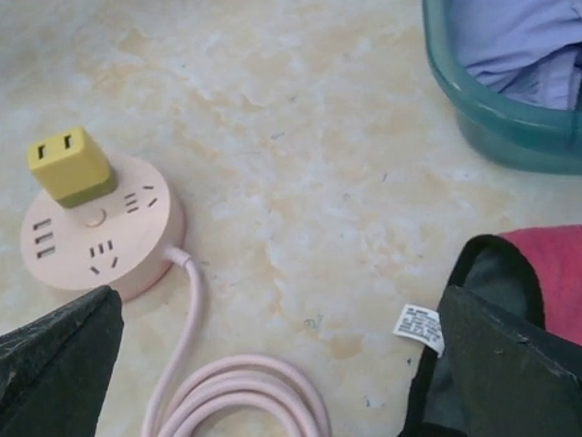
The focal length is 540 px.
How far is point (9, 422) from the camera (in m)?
0.088
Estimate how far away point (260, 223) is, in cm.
37.7
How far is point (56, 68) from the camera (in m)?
0.495
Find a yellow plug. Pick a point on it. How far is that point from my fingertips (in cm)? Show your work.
Where the fingertips would meet: at (284, 299), depth ≈ 14.9 cm
Yellow plug: at (69, 168), depth ≈ 34.3 cm
Ahead = object depth − fingertip depth = 34.3 − 14.9 = 19.4 cm
Right of the fingertips ≈ -14.3 cm
Down from the fingertips ≈ -5.7 cm
Straight-line distance = √(ahead² + right² + down²) = √(19.4² + (-14.3)² + (-5.7)²) = 24.8 cm
